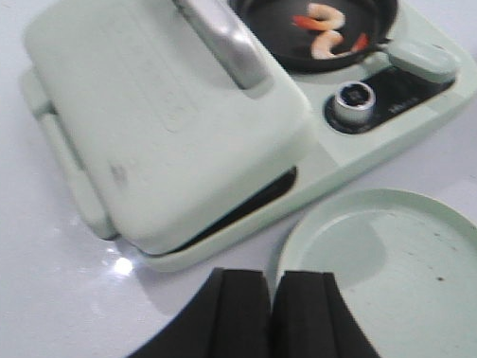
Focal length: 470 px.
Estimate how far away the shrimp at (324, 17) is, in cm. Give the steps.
Physical span ≈ 4.9 cm
Edge pixels: (298, 15), (345, 19)
Span in pixels = √((345 − 298)² + (19 − 15)²) = 47 px
Depth = focal length × physical span / span in pixels = 470 × 4.9 / 47 = 49.0 cm
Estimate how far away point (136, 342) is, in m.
0.375
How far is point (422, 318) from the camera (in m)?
0.373
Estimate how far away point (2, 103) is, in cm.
51.0
